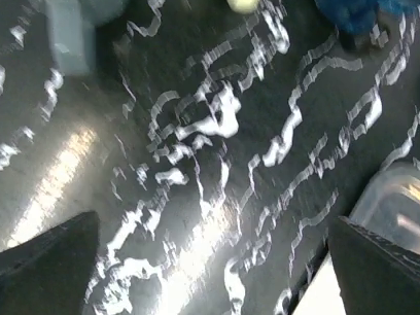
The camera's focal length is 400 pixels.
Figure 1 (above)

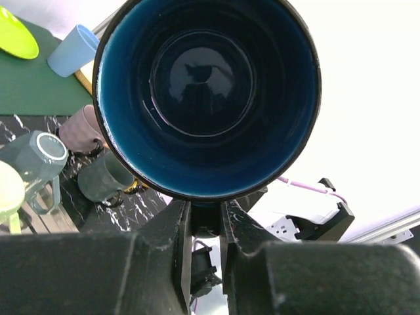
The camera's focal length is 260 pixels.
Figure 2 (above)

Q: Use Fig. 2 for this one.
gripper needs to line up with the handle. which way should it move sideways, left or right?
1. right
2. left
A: 2
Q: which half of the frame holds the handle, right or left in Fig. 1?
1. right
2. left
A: 2
